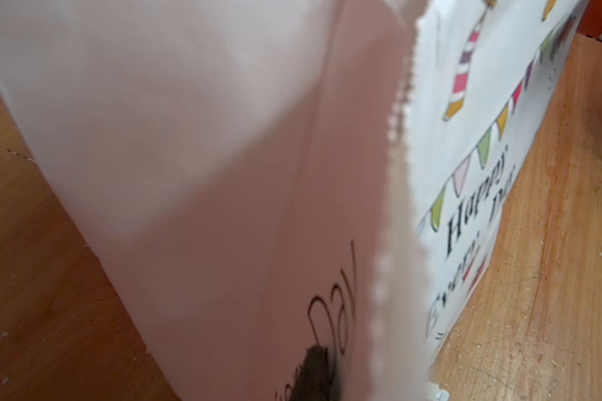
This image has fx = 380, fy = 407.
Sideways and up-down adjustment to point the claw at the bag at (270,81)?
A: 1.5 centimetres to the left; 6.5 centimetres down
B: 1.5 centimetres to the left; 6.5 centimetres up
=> B: 1.5 centimetres to the left; 6.5 centimetres up
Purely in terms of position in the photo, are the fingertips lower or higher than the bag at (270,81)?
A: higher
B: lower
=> B: lower
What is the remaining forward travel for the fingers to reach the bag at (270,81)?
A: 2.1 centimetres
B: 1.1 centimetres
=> B: 1.1 centimetres
